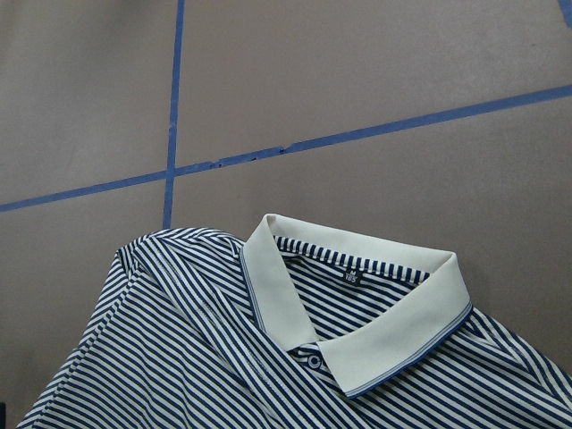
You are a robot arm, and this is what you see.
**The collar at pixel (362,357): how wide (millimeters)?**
The collar at pixel (362,357): about 115 millimeters.

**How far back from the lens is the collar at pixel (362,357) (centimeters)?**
Looks like 31.3 centimeters.

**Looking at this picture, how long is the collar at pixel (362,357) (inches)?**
Estimated 6.4 inches.

